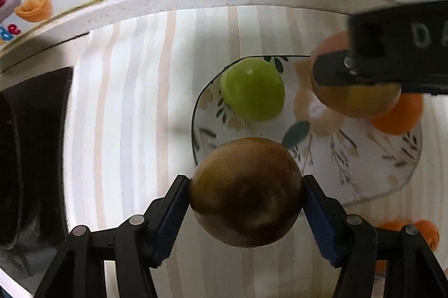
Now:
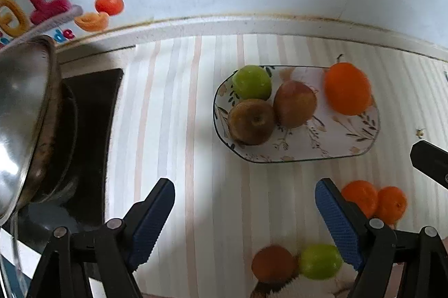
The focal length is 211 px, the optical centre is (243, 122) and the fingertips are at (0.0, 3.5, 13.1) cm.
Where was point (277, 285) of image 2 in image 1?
out of view
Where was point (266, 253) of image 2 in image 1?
out of view
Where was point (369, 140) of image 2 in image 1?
[410, 165]
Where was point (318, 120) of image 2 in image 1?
[349, 139]
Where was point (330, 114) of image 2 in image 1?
[364, 130]
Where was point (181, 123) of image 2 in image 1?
[148, 142]
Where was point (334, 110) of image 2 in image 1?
[371, 124]
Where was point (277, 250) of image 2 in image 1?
out of view
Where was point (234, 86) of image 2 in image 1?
[224, 93]
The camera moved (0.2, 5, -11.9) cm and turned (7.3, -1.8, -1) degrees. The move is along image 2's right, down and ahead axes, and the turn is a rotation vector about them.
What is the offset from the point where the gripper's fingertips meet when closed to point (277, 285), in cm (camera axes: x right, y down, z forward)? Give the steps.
In image 1: out of view, so can't triangulate
Estimated depth ~ 23.7 cm
Right of the camera ~ 4.9 cm
Down from the camera ~ 23.7 cm
From the fingertips = (right, down, depth) - fingertips = (4.9, 23.7, 23.7) - (0.0, 3.5, 13.1) = (4.9, 20.2, 10.6) cm
Between the fingers? no
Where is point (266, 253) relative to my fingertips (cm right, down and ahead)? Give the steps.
In image 1: out of view, so can't triangulate
Estimated depth ~ 22.8 cm
Right of the camera ~ 2.9 cm
Down from the camera ~ 16.5 cm
From the fingertips = (right, down, depth) - fingertips = (2.9, 16.5, 22.8) - (0.0, 3.5, 13.1) = (2.9, 13.0, 9.7) cm
Between the fingers? no
